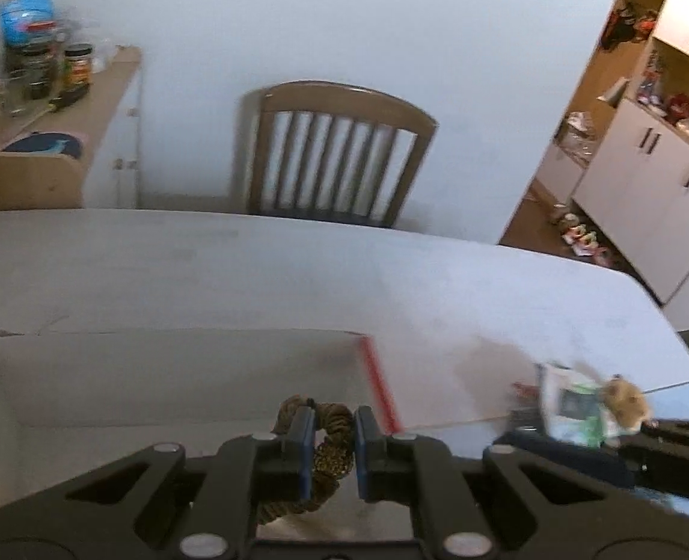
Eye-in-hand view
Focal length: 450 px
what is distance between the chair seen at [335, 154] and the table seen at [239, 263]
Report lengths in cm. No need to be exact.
About 74 centimeters

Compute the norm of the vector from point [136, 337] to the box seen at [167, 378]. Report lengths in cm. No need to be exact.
About 4 centimeters

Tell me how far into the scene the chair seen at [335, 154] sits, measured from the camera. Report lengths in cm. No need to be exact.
About 116 centimeters

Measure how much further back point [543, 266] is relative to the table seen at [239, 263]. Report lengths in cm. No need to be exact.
About 19 centimeters

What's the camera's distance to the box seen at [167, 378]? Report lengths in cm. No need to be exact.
About 29 centimeters

